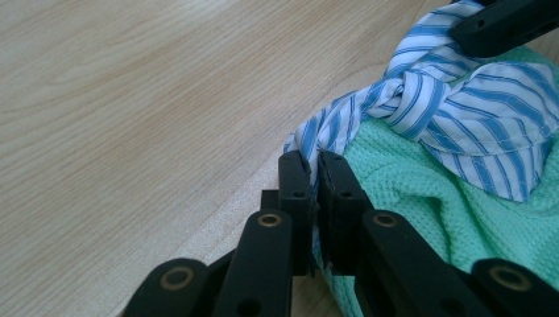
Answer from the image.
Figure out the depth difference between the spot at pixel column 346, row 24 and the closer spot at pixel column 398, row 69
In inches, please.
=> 1.9
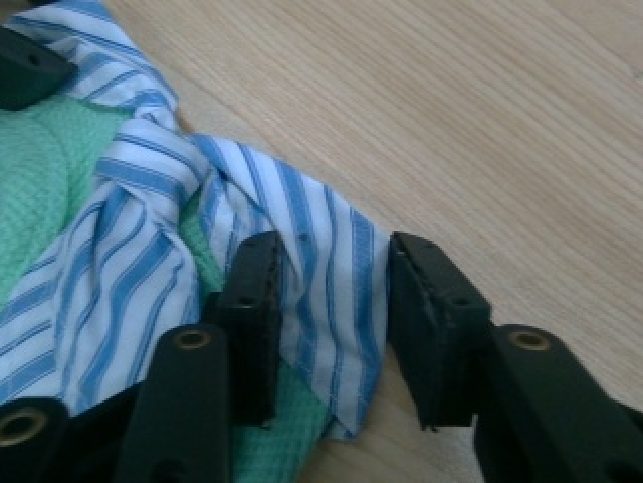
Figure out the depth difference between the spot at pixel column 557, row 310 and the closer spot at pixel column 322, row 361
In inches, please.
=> 1.0
